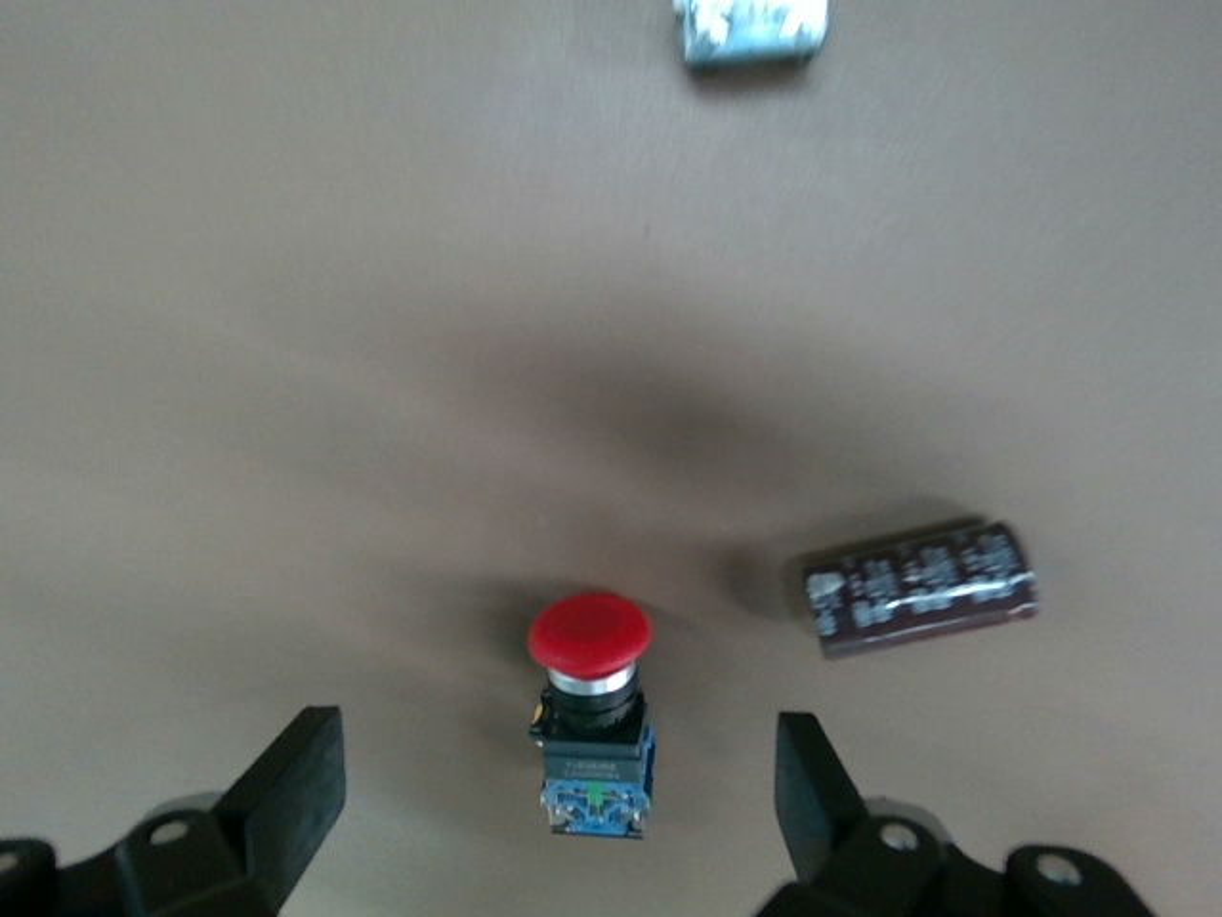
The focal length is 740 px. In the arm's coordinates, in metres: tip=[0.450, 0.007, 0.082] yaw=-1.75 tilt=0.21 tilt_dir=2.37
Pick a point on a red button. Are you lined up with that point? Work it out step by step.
Red button: at (590, 660)
Where the gripper would land: (611, 564)
Offset right in the picture ≈ -0.003 m
Offset up in the picture ≈ -0.017 m
Picture right, in the arm's axes = (cos(yaw), sin(yaw)) = (cos(-1.75), sin(-1.75)) = (-0.178, -0.984)
Picture up, in the arm's axes = (-sin(yaw), cos(yaw)) = (0.984, -0.178)
Move = offset right × picture right + offset up × picture up = -0.003 × (-0.178, -0.984) + (-0.017) × (0.984, -0.178) = (-0.016, 0.006) m
Goal = tip + move = (0.450, 0.007) + (-0.016, 0.006) = (0.434, 0.013) m
Distance to move = √((-0.016)² + 0.006²) = 0.017 m
Lined up (within 0.02 m)? 0.017 < 0.02, so yes
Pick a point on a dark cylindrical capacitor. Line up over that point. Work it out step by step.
Dark cylindrical capacitor: at (921, 583)
Where the gripper would land: (611, 564)
Offset right in the picture ≈ 0.093 m
Offset up in the picture ≈ 0.009 m, ignoring height (the point only appears below the landing spot because of the viewpoint)
Picture right, in the arm's axes = (cos(yaw), sin(yaw)) = (cos(-1.75), sin(-1.75)) = (-0.178, -0.984)
Picture up, in the arm's axes = (-sin(yaw), cos(yaw)) = (0.984, -0.178)
Move = offset right × picture right + offset up × picture up = 0.093 × (-0.178, -0.984) + 0.009 × (0.984, -0.178) = (-0.008, -0.093) m
Goal = tip + move = (0.450, 0.007) + (-0.008, -0.093) = (0.442, -0.086) m
Distance to move = √((-0.008)² + (-0.093)²) = 0.093 m
Lined up before moving (within 0.02 m)? 0.093 ≥ 0.02, so no
